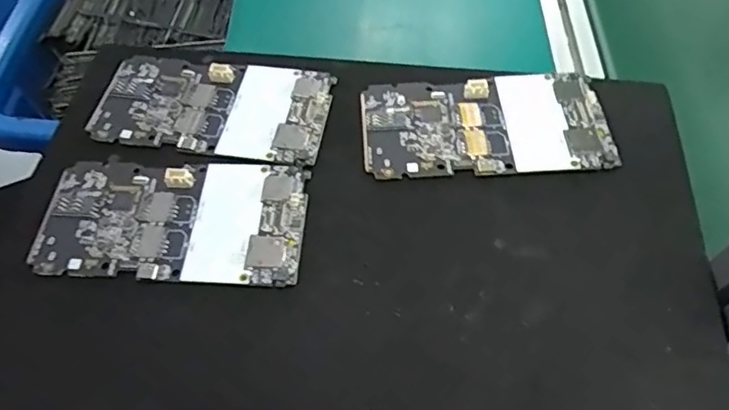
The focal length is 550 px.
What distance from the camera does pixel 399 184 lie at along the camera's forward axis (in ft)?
0.94

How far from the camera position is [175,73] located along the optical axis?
327 mm

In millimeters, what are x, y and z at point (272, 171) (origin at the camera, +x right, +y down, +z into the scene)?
(-48, -17, 286)

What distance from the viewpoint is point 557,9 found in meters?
0.53

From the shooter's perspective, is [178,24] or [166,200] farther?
[178,24]

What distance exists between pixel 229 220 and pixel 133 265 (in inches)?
1.92

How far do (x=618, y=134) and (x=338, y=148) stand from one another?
149 millimetres

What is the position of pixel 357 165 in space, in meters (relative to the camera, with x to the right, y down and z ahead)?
(-0.004, -0.021, 0.289)

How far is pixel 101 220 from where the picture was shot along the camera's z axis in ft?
0.89

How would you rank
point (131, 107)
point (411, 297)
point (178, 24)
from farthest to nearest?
point (178, 24) → point (131, 107) → point (411, 297)

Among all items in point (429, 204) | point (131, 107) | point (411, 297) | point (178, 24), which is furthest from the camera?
point (178, 24)

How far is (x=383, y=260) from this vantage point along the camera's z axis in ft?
0.86

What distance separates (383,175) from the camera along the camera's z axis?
0.29 metres

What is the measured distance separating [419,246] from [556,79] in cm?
13.4

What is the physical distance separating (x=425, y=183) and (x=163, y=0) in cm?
55.5

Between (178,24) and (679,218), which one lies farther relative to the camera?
(178,24)

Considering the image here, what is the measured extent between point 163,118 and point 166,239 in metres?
0.08

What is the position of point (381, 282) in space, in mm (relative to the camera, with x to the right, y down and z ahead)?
(8, 36, 257)

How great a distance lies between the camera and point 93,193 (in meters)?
0.28

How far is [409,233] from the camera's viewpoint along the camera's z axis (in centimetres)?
26.9

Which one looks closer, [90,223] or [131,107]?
[90,223]

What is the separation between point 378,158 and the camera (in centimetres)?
29.1

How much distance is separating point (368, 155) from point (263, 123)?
60 mm
